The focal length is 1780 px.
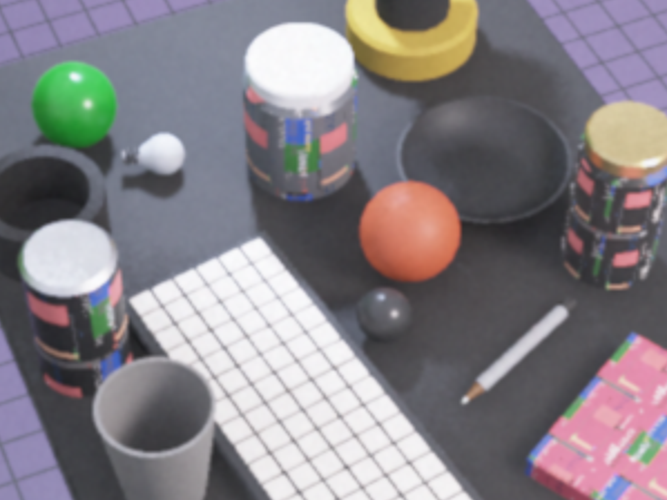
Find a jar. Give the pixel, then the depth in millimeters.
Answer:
(300, 112), 1309 millimeters

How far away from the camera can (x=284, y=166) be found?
4.427ft

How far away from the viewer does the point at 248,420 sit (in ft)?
4.03

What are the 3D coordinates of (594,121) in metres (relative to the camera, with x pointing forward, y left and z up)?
(1.250, -0.181, 0.089)

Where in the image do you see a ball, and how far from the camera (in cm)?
(74, 106), 137.0 cm

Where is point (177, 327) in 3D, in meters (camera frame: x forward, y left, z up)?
(1.283, 0.113, -0.056)

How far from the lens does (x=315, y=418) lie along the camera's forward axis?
4.027 feet

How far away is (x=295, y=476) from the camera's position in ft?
3.92

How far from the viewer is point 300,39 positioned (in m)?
1.34

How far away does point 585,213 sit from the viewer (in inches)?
50.19

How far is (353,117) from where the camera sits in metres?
1.35

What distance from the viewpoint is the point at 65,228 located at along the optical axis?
120.0 centimetres
